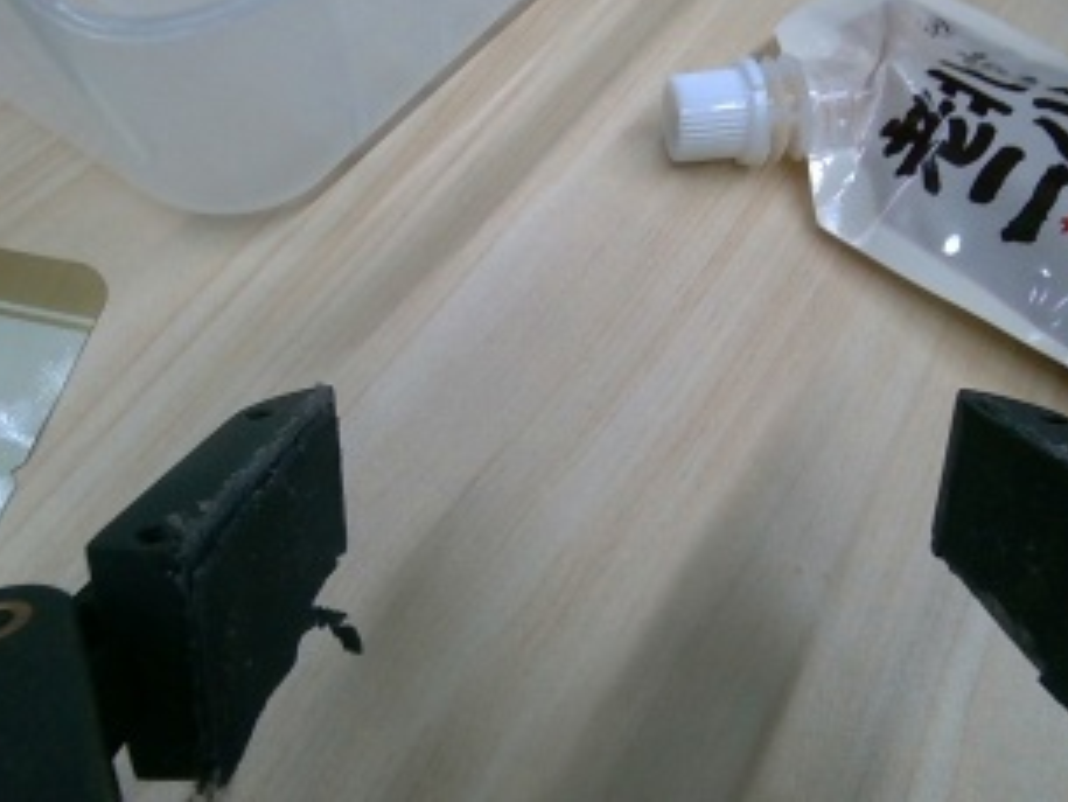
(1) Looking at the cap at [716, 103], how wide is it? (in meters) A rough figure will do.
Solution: 0.02 meters
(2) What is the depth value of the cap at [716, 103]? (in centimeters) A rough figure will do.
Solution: I'd say 15 centimeters.
